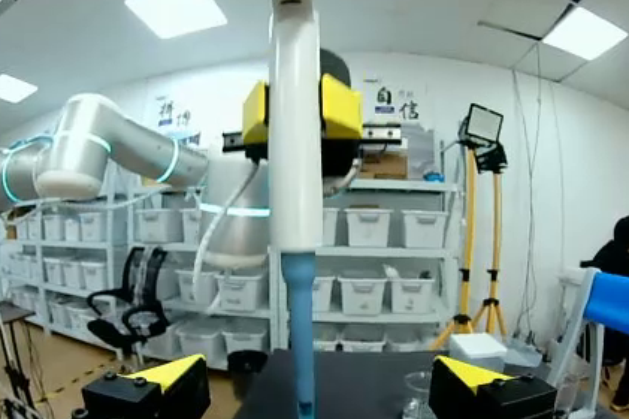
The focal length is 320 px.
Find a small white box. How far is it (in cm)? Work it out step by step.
Position in the image: (366, 222)
Endpoints: (348, 227), (389, 227)
Size in pixels = 389 − 348 = 41 px
Actual size ≈ 25.0 cm
Distance from the camera = focal length × actual size ÷ size in pixels = 320 × 25.0 ÷ 41 = 195.1 cm
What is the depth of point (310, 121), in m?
0.13
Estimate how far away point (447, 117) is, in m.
2.32
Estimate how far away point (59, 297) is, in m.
2.39
